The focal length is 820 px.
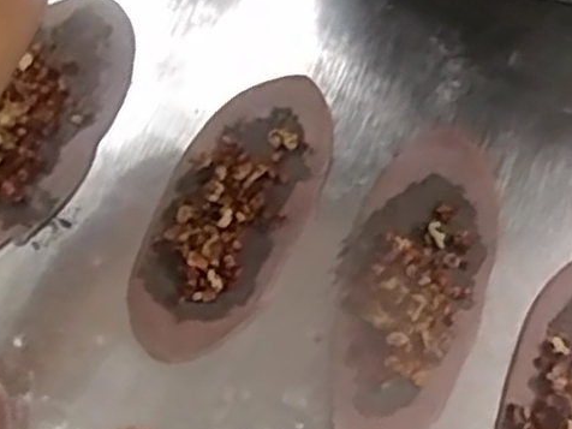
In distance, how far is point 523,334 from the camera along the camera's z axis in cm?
48.6

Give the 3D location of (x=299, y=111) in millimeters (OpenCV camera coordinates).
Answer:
(9, -66, 529)

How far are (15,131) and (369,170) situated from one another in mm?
223

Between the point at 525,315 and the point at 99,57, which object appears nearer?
the point at 525,315

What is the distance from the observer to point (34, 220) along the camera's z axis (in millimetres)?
525

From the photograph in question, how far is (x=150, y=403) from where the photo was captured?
494 mm

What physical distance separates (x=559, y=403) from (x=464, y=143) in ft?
0.559

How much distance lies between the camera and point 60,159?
0.532 meters

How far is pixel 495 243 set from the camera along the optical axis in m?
0.501

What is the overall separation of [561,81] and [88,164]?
30.9 centimetres

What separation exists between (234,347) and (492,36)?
0.863 ft

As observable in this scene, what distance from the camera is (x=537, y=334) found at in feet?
1.581

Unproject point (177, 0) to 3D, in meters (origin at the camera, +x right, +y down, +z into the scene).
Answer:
(-0.132, -0.261, 1.025)

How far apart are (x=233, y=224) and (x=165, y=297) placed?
2.44 inches

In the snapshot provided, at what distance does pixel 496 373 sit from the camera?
48.5 centimetres

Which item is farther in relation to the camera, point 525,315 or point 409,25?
point 409,25

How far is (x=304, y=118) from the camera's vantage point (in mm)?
528

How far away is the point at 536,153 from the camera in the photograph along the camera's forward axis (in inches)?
20.21

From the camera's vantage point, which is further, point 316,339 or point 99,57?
point 99,57

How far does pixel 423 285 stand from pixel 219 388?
0.452ft

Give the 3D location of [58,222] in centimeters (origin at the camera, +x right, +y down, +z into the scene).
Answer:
(-14.3, 0.6, 52.5)
